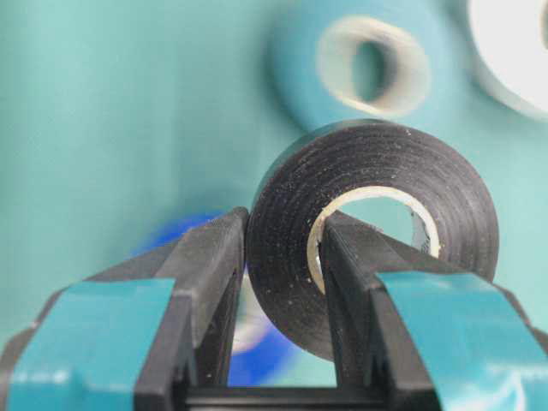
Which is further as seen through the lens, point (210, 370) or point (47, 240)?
point (47, 240)

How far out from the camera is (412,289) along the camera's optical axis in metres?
0.09

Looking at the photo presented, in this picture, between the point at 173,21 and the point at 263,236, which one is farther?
the point at 173,21

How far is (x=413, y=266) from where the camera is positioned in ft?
0.35

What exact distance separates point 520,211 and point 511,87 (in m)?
0.06

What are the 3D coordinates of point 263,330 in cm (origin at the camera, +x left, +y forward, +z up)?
(0.1, 22.3, -5.2)

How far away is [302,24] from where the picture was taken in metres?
0.23

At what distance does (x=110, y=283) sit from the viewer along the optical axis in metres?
0.10

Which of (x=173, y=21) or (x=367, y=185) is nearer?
(x=367, y=185)

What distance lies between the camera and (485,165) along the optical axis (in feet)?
0.82

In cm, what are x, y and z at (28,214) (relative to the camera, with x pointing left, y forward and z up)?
(9.8, 22.6, -0.5)

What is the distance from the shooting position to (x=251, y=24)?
0.23 meters

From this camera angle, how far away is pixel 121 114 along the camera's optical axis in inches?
8.99

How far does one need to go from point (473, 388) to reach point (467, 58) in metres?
0.21

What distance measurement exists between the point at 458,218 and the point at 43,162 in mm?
167

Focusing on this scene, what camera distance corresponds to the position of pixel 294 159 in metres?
0.14

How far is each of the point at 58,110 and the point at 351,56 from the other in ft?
0.42

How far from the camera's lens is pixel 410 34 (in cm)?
22.3

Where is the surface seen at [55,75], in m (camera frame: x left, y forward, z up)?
(0.087, 0.224, 0.052)

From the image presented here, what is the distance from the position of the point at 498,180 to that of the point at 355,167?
0.463 feet

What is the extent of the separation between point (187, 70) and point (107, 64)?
0.03 metres
